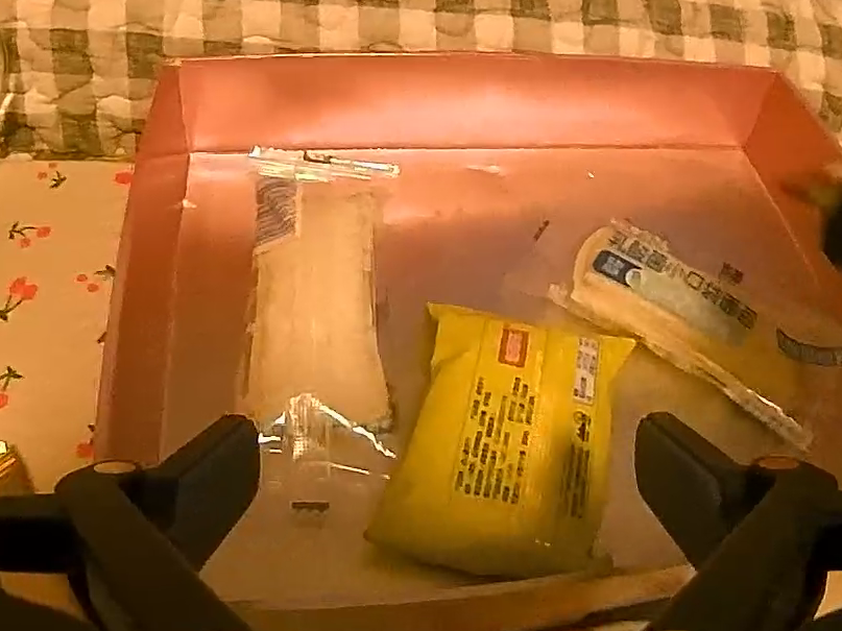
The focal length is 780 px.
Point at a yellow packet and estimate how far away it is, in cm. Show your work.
Pixel: (501, 456)
Opposite edges: (411, 432), (608, 467)
Apparent span = √((608 − 411)² + (467 − 432)²) = 200 px
True span ≈ 5.4 cm
Depth = focal length × true span ÷ apparent span = 780 × 5.4 ÷ 200 = 21.1 cm
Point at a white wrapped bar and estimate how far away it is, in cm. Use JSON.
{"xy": [313, 315], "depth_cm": 22.4}
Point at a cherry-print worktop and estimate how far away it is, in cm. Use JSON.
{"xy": [57, 247], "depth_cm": 25.7}
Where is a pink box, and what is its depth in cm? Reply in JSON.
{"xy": [475, 86], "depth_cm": 30.0}
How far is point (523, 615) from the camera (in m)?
0.161
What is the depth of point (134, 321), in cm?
19.9
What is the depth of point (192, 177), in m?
0.286
